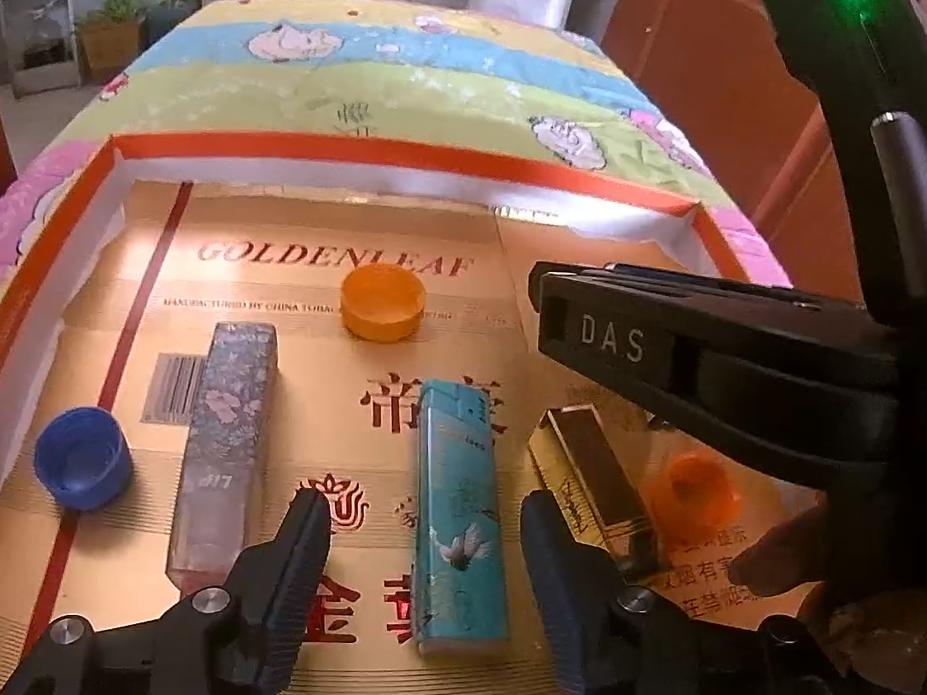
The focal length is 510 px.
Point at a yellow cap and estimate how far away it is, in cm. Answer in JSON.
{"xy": [380, 294], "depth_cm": 17.7}
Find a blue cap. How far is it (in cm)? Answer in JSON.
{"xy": [82, 458], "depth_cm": 12.2}
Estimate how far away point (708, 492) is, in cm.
15.0
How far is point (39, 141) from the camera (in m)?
1.10
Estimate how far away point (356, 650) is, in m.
0.11
